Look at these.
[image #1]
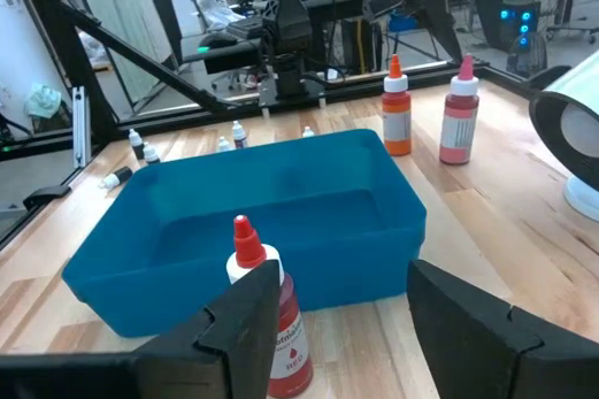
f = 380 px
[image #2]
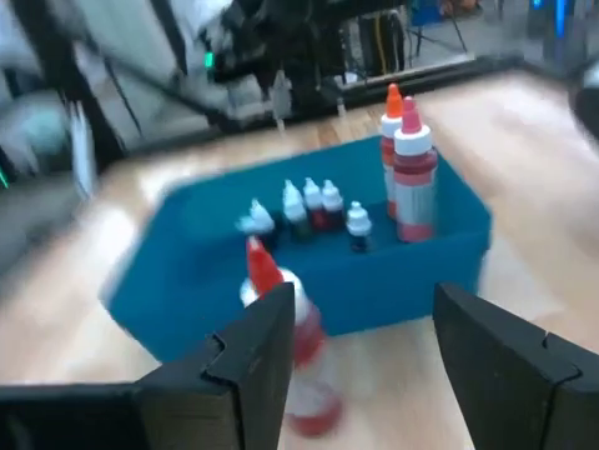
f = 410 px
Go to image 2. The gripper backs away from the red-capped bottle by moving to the left.
